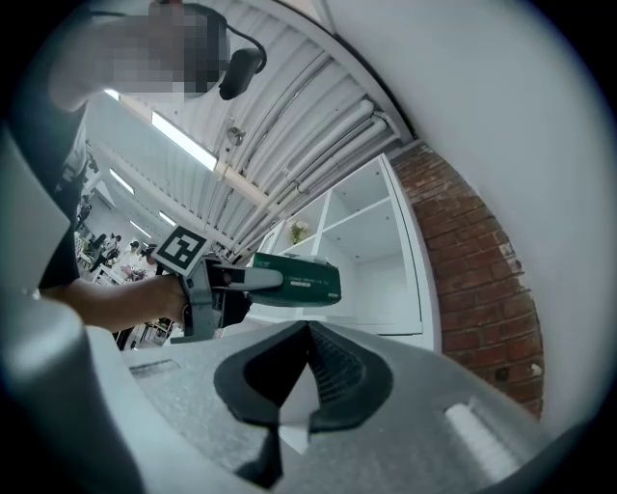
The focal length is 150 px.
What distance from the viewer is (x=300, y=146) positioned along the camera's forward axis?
1.51 m

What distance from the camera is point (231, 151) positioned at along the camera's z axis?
1.69 meters

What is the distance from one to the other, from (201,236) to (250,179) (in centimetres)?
225.4

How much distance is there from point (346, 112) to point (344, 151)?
533mm

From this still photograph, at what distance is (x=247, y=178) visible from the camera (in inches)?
80.75

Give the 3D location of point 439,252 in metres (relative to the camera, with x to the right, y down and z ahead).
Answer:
(0.500, 0.028, 0.451)

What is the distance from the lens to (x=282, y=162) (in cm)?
172.3

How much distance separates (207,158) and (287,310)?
1875mm

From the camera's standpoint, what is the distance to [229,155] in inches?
68.80

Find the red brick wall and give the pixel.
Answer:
[482,289]

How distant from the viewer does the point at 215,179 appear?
7.163 feet

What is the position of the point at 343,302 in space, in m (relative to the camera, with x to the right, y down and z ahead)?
(0.124, 0.208, 0.499)

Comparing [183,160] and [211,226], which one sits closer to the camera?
[183,160]

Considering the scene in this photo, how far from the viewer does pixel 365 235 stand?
0.49 m

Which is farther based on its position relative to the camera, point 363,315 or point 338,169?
point 338,169

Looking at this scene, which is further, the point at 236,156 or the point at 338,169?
the point at 236,156

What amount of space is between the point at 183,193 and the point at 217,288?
3.90 meters

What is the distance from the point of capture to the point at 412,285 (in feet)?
0.68
